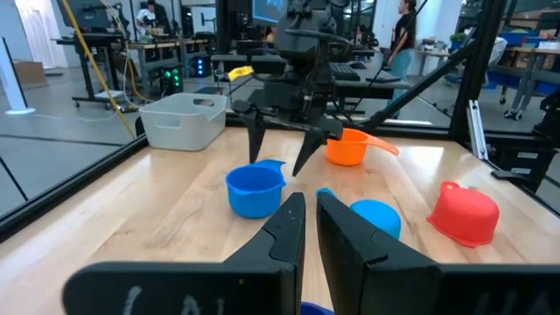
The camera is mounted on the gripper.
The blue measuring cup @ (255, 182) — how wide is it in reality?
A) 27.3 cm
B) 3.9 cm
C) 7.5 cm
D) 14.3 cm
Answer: C
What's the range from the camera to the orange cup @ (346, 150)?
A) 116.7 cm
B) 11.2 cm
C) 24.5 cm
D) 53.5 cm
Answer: D
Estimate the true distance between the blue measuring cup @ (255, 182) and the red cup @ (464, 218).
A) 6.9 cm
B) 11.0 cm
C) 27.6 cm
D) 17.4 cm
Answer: C
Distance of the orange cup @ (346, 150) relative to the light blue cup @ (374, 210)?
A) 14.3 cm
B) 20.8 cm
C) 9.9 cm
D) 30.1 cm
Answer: B
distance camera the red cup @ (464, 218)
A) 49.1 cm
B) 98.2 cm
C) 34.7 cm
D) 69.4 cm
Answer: C
